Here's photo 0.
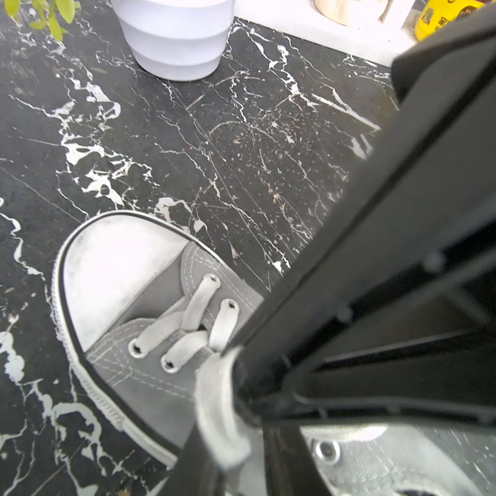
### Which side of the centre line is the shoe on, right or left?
Left

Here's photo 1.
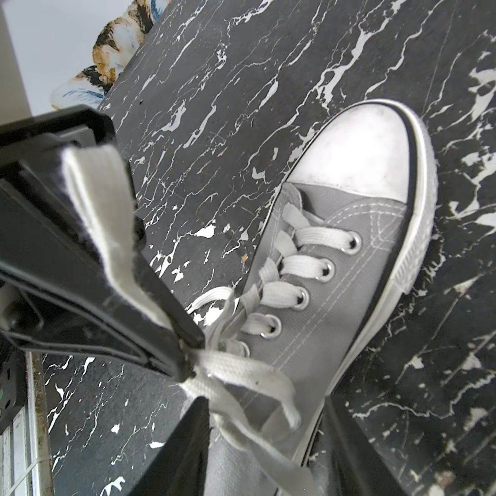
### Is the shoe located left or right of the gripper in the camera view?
Right

